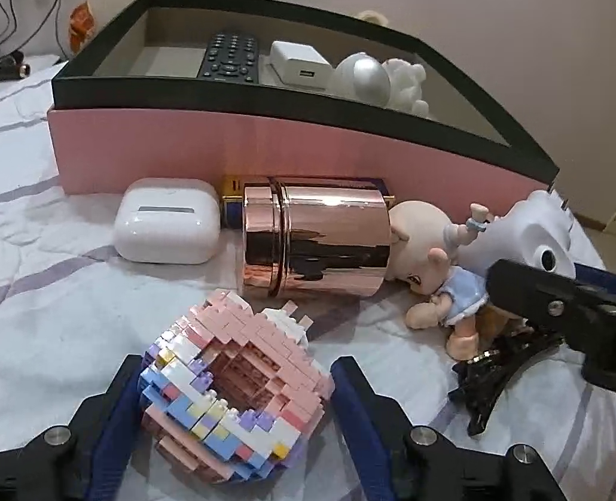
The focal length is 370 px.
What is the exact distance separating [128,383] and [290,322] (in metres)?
0.054

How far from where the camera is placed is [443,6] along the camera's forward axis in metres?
1.006

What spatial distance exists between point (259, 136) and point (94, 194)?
0.081 m

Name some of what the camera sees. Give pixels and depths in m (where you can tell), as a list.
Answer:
- smooth white earbud case (166, 228): 0.128 m
- knobbly pastel brick-built donut (234, 384): 0.107 m
- mirror-bright rose-gold canister (315, 246)
- matte vinyl doll (436, 269): 0.148 m
- black-rimmed storage box (294, 155): 0.161 m

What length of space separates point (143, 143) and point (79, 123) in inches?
1.17

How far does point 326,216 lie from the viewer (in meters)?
0.123

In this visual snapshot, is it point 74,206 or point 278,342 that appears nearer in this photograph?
point 278,342

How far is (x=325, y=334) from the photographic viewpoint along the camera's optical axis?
0.451 ft

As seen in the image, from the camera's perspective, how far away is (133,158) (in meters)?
0.144

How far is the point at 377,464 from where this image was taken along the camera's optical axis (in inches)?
2.96

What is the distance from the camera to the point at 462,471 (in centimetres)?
6.5

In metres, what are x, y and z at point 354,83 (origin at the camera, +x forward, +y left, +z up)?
(0.237, -0.036, 0.115)

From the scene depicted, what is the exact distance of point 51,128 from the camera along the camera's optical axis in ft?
0.403

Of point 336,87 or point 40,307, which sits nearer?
point 40,307

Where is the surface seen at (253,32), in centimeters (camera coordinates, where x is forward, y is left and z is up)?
(30.7, 4.3, 20.9)

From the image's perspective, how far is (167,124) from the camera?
0.450 ft

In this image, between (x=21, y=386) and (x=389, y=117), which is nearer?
(x=21, y=386)

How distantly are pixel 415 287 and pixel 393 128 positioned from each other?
0.233ft
